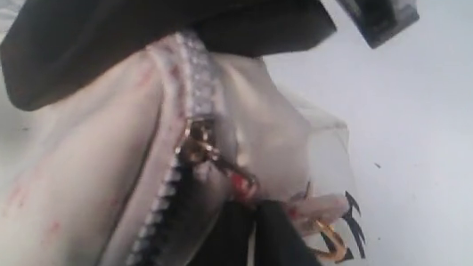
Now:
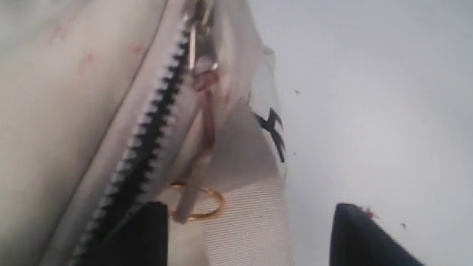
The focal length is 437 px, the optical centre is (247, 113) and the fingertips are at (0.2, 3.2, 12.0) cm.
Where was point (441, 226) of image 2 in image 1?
out of view
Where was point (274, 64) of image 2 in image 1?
[348, 139]
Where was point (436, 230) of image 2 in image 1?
out of view
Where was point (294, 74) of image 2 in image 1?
[373, 145]
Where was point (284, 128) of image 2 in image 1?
[362, 214]
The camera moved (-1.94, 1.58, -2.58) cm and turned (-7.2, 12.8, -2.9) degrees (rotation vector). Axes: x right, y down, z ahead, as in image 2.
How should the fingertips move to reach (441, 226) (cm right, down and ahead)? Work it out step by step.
Match in image 1: out of view, so can't triangulate
Estimated depth ≈ 32.9 cm
Right of the camera ≈ 14.5 cm
Down from the camera ≈ 8.4 cm
From the fingertips = (right, down, depth) - fingertips = (14.5, 8.4, 32.9) - (0.2, 3.2, 12.0) = (14.3, 5.2, 20.9) cm
Would closing now pinch that exact spot? no
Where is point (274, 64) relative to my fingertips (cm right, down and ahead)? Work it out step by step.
Match in image 1: (348, 139)
Lens distortion: small
Without the rotation = (348, 139) rotated by (7.2, -12.8, 2.9) degrees = (249, 86)
Shift in x = 249 - 274 = -25 px
Pixels from centre = 249 - 247 = 2 px
Depth = (focal length * move right - pixels from centre * move ahead) / shift = (437 * (-1.94) - 2 * (-2.58)) / (-25) = (-847.78 - (-5.16)) / (-25) = -842.62 / (-25) = 33.7 cm
Right of the camera = (x - centre x) * depth / focal length = (274 - 247) * 33.7 / 437 = 2.1 cm
Down from the camera = (y - centre y) * depth / focal length = (64 - 113) * 33.7 / 437 = -3.8 cm
From the fingertips = (right, down, depth) - fingertips = (2.1, -3.8, 33.7) - (0.2, 3.2, 12.0) = (1.9, -7.0, 21.7) cm
Would closing now pinch that exact spot? no
